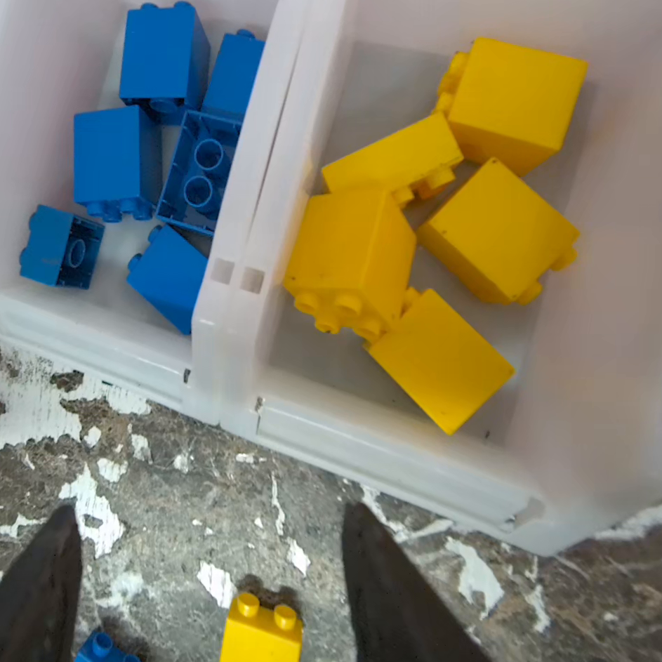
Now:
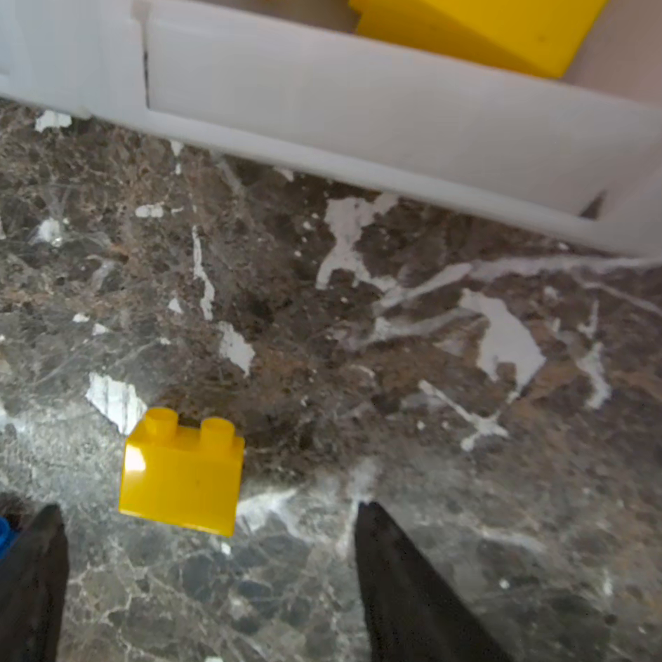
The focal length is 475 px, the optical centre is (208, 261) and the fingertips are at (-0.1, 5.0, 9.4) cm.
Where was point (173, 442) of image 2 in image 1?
[255, 619]
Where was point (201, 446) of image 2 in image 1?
[274, 624]
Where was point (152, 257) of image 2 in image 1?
[245, 488]
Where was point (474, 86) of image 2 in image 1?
[432, 464]
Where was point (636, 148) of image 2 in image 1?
[517, 507]
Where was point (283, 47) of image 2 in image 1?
[333, 430]
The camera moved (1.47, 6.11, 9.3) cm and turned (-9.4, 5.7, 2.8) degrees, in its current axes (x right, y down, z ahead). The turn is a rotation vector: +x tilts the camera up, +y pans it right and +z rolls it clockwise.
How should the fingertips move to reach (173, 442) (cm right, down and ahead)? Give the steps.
Match in image 1: (255, 619)
Lens distortion: small, but non-square pixels can throw off triangulation
Depth ≈ 12.6 cm
Right of the camera ≈ -0.9 cm
Down from the camera ≈ 4.5 cm
Offset = (right, down, depth) − fingertips = (-0.9, 4.5, 12.6) − (-0.1, 5.0, 9.4) = (-0.8, -0.5, 3.2) cm
Between the fingers? no
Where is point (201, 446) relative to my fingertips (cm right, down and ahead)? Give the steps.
Match in image 1: (274, 624)
Lens distortion: small, but non-square pixels can throw off triangulation
Depth ≈ 12.6 cm
Right of the camera ≈ -0.2 cm
Down from the camera ≈ 4.6 cm
Offset = (right, down, depth) − fingertips = (-0.2, 4.6, 12.6) − (-0.1, 5.0, 9.4) = (-0.1, -0.4, 3.2) cm
Between the fingers? no
